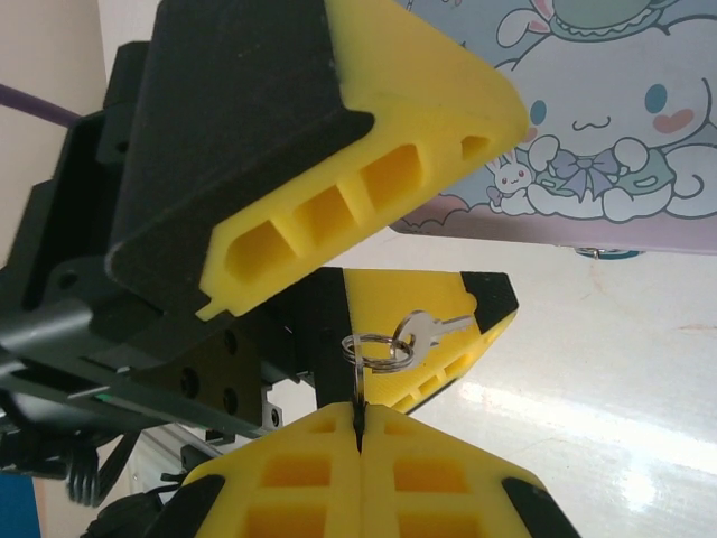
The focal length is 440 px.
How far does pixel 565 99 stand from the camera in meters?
0.147

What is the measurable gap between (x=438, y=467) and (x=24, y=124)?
2.332 ft

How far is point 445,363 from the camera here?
0.140 m

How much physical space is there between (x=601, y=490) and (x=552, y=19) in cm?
22.4

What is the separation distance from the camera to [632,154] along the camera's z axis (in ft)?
0.449

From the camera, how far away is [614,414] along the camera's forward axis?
0.718 ft

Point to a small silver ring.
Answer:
(376, 349)

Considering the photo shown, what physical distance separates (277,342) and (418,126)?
0.104 m

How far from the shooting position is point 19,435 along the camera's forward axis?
0.112 meters

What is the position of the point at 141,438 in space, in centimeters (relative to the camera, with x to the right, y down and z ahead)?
(-32.2, 25.5, 65.6)

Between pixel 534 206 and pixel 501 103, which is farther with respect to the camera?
pixel 534 206

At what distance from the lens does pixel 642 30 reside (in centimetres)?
13.0

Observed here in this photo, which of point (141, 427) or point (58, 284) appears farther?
point (141, 427)

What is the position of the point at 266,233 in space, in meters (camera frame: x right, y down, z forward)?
(-0.015, -0.006, 0.073)

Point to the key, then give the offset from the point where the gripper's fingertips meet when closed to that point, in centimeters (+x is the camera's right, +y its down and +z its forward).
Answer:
(359, 406), offset (-0.1, -0.6, -0.5)

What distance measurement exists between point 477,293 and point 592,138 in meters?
0.063

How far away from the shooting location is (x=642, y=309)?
0.205m

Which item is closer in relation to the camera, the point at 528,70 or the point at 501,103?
the point at 501,103

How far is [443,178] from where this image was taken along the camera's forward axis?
0.072 meters
